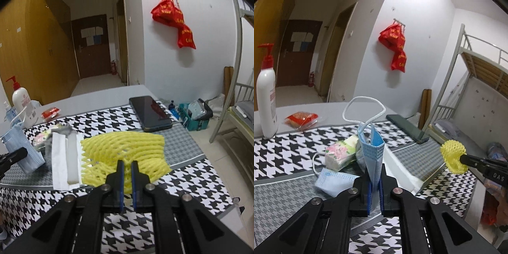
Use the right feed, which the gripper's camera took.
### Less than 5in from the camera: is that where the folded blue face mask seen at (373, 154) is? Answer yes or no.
Yes

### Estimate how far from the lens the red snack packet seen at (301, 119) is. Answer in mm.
Maybe 239mm.

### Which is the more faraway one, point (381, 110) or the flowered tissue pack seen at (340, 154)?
The more distant is point (381, 110).

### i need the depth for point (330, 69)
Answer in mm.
About 2202mm.

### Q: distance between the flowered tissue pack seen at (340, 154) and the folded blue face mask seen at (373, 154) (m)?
Estimated: 0.117m.

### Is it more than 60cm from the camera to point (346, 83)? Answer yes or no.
Yes

